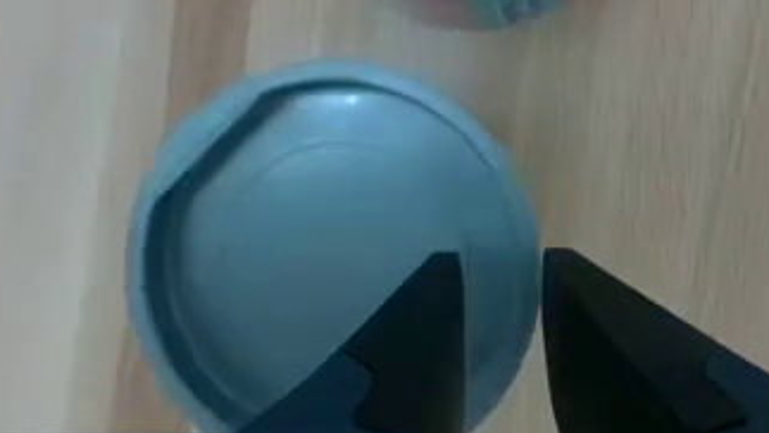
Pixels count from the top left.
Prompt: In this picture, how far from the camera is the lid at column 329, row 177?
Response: 12.1 centimeters.

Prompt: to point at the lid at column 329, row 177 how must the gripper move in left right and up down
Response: Left: 2.6 centimeters, up: 1.0 centimeters.

